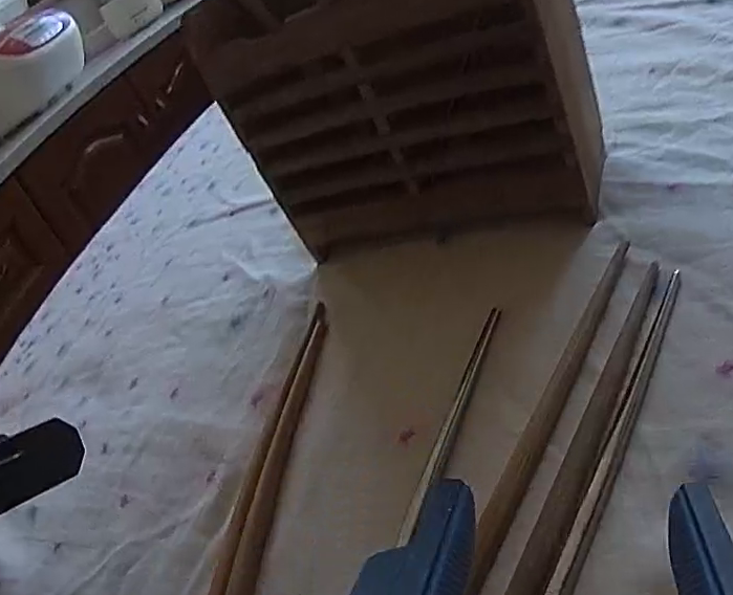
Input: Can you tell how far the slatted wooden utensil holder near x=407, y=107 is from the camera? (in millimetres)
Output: The camera is 243 mm from the slatted wooden utensil holder near x=407, y=107.
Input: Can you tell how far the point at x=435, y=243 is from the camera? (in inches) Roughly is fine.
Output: The depth is 11 in.
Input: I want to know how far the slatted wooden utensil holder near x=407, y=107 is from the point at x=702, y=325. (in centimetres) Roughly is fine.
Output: It comes to 14 cm.
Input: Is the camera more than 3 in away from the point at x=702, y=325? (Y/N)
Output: Y
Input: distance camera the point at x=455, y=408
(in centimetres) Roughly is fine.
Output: Maybe 21 cm.
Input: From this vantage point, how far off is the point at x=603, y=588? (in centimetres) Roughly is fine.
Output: Maybe 14 cm.
